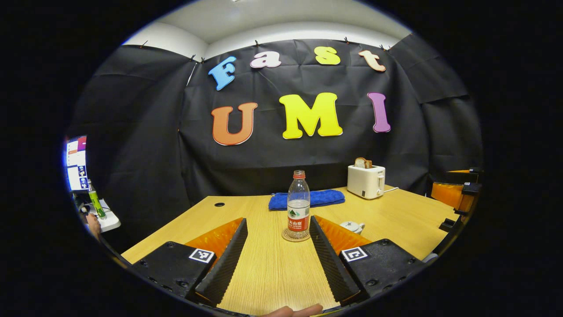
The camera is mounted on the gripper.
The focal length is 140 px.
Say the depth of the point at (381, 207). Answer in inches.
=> 16.6
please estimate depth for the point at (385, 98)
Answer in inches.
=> 25.6
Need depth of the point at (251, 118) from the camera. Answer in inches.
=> 29.2
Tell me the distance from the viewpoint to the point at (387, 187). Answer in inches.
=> 24.6
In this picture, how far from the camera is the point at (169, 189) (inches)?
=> 24.0
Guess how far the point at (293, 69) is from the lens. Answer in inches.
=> 28.2
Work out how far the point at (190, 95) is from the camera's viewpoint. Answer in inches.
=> 29.0
